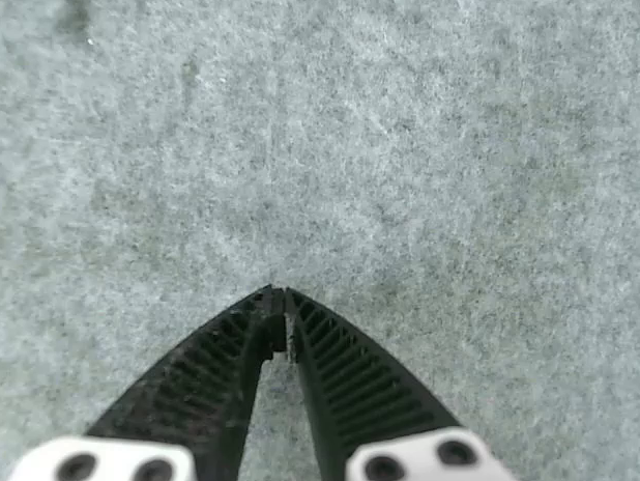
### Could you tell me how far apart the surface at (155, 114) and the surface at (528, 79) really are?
115 millimetres

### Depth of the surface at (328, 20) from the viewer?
142 millimetres

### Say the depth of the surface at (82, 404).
128 millimetres

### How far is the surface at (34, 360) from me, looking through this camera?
127 millimetres

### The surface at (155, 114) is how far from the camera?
133 millimetres

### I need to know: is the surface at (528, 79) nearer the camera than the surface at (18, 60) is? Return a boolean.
false

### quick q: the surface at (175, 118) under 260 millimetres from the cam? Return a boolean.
true

